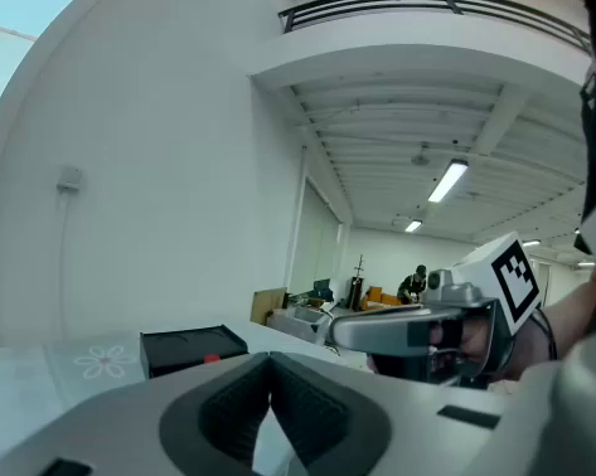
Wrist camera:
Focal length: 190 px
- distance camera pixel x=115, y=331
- About 505 millimetres.
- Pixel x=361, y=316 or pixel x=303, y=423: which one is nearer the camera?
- pixel x=303, y=423
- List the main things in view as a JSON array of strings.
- ["gripper fingers", "black tray", "pale table", "flower design", "hand-held device", "black-and-white square marker", "person's arm", "white wall", "ceiling lights", "railing", "person in the background"]
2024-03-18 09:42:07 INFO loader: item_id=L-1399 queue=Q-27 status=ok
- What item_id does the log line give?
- L-1399
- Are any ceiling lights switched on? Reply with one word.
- Yes
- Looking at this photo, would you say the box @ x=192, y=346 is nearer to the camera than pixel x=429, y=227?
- yes
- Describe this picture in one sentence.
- A wide-angle view from a gripper shows its dark fingers in front of a pale table with a black tray on it, while a hand holds another device with a black-and-white marker in a large white room.
